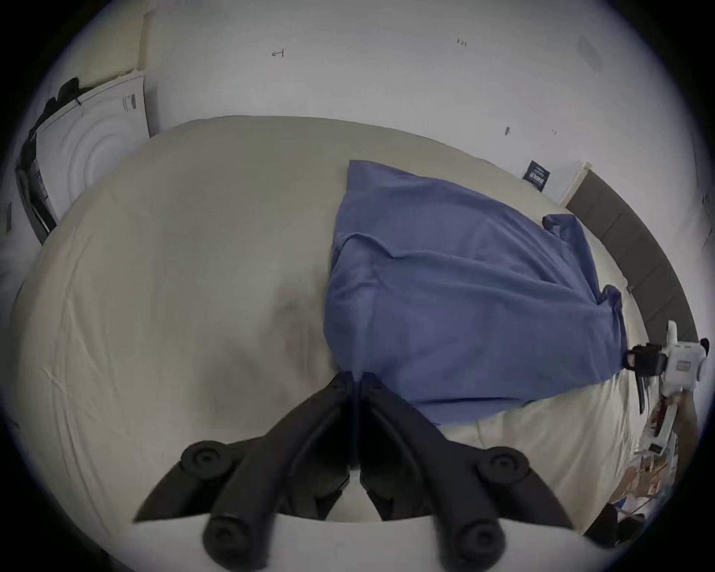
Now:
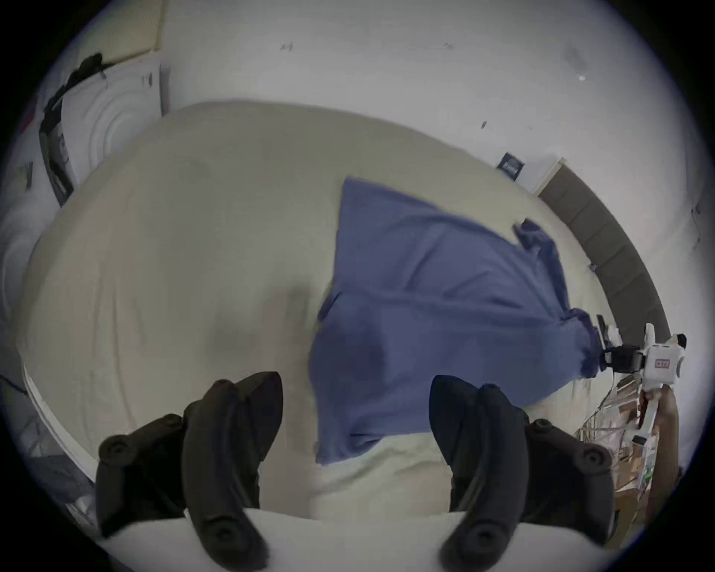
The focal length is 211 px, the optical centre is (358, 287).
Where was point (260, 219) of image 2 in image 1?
[198, 317]
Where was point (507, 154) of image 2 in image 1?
[533, 163]
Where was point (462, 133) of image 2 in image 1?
[483, 141]
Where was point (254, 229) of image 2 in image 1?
[189, 339]
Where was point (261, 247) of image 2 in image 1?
[198, 381]
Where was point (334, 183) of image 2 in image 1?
[329, 228]
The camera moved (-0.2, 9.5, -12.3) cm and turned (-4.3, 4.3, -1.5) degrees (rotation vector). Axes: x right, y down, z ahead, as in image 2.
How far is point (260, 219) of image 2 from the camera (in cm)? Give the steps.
Match in image 1: (198, 317)
Lens distortion: too large to triangulate
Estimated depth: about 24.0 cm
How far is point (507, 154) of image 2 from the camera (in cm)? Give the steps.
Match in image 1: (533, 163)
Lens distortion: too large to triangulate
Estimated depth: about 84.2 cm
